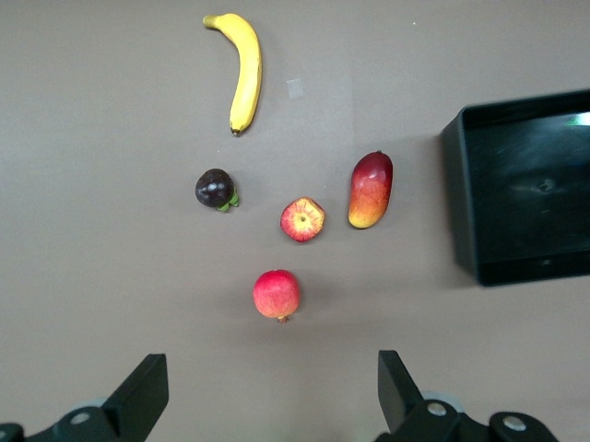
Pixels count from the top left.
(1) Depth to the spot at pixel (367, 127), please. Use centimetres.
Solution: The spot at pixel (367, 127) sits about 58.7 centimetres away.
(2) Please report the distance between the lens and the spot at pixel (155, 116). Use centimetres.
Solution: Depth: 59.6 centimetres.
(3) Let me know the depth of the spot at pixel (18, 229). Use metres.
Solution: Looks like 0.623 metres.
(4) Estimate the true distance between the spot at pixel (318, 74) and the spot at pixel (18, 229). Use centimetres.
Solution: Close to 58.5 centimetres.
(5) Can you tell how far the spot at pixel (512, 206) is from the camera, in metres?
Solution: I'd estimate 0.589 metres.
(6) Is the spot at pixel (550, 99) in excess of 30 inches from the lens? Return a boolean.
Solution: False
